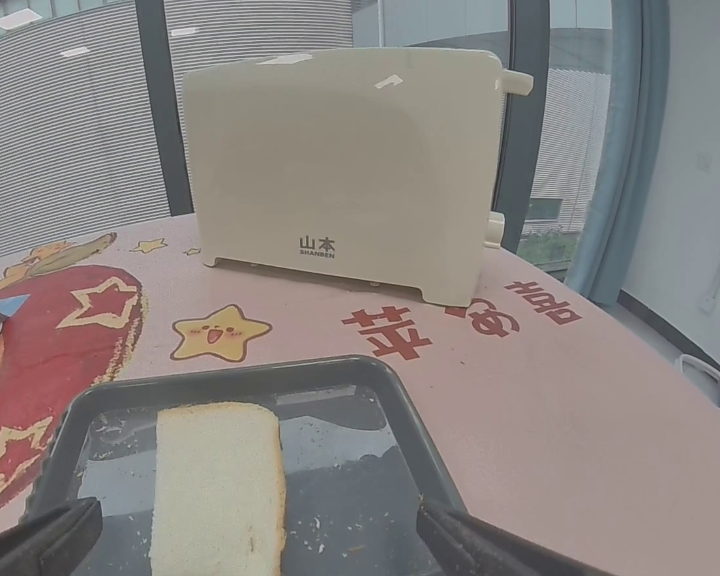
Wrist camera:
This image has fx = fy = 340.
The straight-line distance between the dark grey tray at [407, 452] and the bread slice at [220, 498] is 8 cm.
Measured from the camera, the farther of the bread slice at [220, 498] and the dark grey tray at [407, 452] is the dark grey tray.
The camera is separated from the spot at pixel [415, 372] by 19 cm.
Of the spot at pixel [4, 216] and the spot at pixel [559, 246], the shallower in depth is the spot at pixel [4, 216].
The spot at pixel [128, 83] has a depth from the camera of 85 cm.
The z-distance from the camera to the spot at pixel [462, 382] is 18 cm.
